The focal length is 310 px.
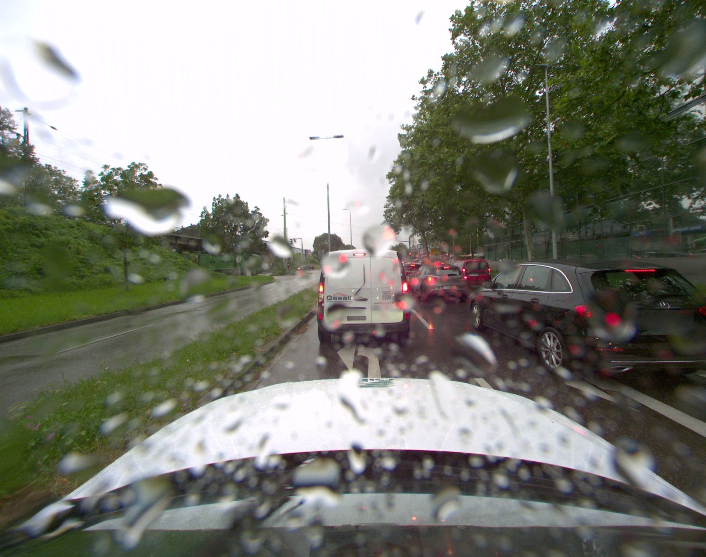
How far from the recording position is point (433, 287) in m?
11.4

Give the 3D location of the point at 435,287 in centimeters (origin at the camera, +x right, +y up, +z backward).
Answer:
(304, -34, -1138)

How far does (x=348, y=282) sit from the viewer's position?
18.5 feet

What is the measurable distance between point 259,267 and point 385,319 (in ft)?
170

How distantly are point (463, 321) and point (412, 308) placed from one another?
21.0 feet

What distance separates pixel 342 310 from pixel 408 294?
1.22m

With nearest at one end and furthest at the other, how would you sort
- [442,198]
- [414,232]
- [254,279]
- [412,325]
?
1. [412,325]
2. [442,198]
3. [254,279]
4. [414,232]

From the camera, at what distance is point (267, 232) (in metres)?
32.1

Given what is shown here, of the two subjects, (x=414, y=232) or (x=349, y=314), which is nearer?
(x=349, y=314)

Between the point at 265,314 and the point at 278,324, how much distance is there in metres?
1.66

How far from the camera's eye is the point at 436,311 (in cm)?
1140

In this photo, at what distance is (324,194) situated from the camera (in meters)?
5.79

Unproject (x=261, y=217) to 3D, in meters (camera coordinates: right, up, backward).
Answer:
(-9.55, 6.29, -32.41)

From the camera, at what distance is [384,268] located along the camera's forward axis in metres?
5.61

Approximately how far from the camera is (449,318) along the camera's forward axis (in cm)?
1135

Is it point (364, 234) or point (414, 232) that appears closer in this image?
point (364, 234)

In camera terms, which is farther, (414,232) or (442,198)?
(414,232)

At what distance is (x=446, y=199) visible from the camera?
61.0 ft

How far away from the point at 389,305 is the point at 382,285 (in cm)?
38

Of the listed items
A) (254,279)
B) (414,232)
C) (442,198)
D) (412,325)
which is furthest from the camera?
(414,232)

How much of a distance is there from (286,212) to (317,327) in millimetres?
49928

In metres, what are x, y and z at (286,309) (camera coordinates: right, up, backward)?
(-1.84, -0.82, -8.69)

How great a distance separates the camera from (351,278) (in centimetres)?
562
